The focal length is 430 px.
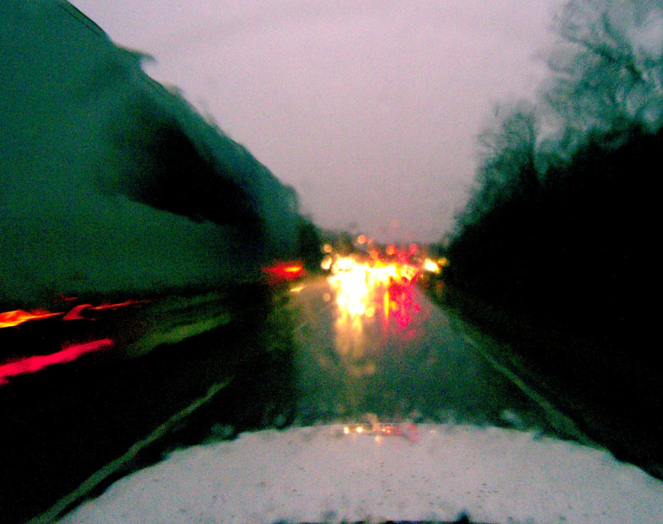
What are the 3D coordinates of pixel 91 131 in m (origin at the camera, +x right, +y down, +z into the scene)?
(-2.39, -1.30, 4.63)

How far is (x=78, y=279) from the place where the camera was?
4.44m

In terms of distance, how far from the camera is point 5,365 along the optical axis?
12.2ft

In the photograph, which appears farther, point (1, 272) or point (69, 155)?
point (69, 155)

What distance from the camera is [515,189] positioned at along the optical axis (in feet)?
85.3

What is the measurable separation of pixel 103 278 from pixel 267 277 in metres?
6.42

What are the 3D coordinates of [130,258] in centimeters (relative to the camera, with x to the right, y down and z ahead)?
(-231, -4, 530)

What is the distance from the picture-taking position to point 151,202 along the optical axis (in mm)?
5760

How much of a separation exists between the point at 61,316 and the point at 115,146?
1.94 m

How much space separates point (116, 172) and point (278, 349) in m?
4.48

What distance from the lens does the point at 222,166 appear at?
817 cm

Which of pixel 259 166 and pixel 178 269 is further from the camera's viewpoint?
pixel 259 166

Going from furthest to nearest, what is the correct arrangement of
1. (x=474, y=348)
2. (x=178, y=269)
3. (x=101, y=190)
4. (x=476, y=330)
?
1. (x=476, y=330)
2. (x=474, y=348)
3. (x=178, y=269)
4. (x=101, y=190)

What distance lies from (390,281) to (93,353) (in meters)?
24.5

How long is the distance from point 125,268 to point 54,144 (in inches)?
60.6

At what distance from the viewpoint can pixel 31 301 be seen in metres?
3.95

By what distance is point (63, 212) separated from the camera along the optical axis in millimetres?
4288

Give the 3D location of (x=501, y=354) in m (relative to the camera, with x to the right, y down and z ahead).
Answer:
(3.00, 1.60, 7.13)

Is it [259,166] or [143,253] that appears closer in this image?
[143,253]

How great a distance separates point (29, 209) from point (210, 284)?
3.85m

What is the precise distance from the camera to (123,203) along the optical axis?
519 cm

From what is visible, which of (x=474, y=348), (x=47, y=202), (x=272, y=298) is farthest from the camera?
(x=272, y=298)

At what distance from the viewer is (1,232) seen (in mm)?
3650
